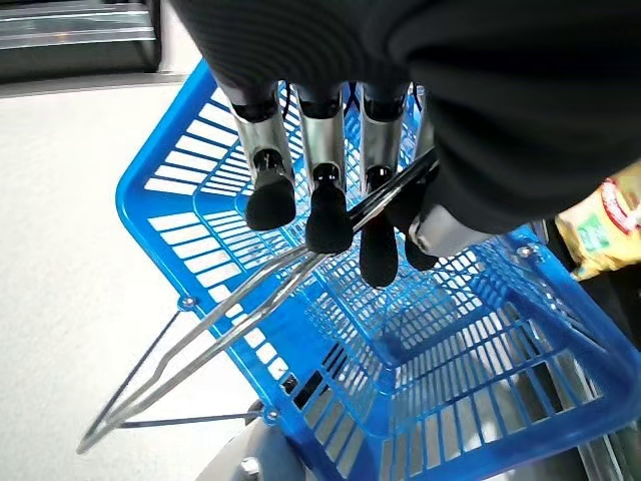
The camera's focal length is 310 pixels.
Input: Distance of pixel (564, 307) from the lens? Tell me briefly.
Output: The range from the camera to pixel (564, 307) is 226 mm.
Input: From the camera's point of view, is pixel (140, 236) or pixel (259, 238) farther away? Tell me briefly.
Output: Of pixel (259, 238) and pixel (140, 236), the one sitting further away is pixel (259, 238).
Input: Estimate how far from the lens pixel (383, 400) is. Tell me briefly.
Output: Measured from the camera, pixel (383, 400) is 362 mm away.
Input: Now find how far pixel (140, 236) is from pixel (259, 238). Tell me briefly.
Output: Measured point to point, pixel (259, 238) and pixel (140, 236) are 150 mm apart.
